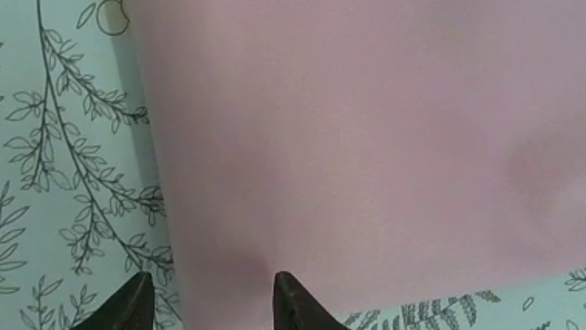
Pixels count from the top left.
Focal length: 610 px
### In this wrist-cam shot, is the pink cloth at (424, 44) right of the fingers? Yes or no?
yes

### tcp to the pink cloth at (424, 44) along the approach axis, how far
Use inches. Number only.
2.2

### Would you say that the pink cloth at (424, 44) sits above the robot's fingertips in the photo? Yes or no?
yes

